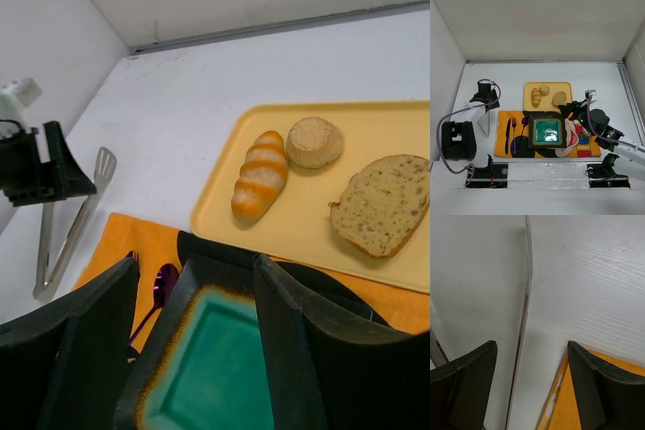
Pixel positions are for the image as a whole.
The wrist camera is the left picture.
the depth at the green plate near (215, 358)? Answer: around 35.3 cm
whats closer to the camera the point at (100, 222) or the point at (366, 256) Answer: the point at (366, 256)
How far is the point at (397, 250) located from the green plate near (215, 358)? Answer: around 20.4 cm
